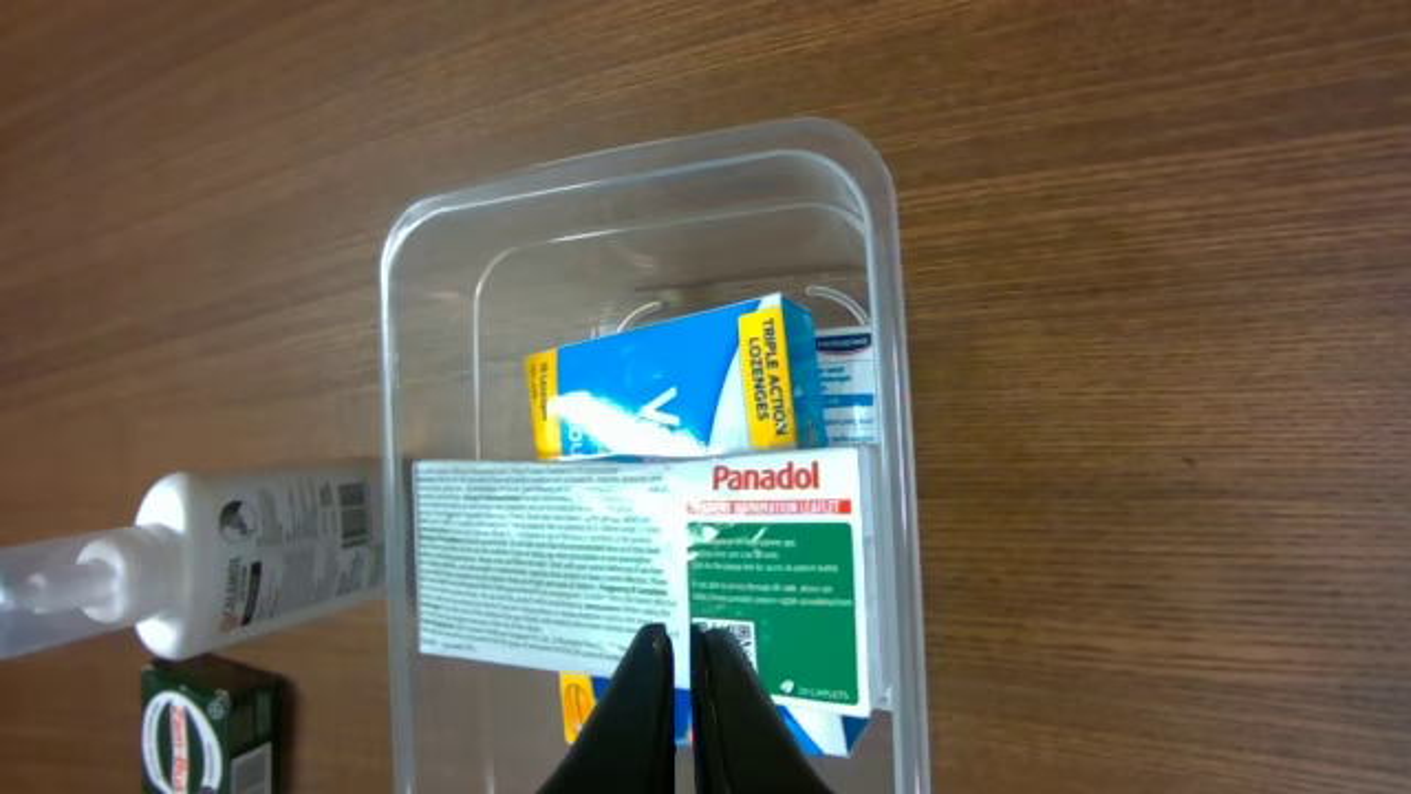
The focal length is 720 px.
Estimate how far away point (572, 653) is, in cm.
16.7
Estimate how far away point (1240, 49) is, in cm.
20.1
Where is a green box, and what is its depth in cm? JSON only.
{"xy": [212, 702], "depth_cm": 31.1}
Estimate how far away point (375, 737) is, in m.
0.312
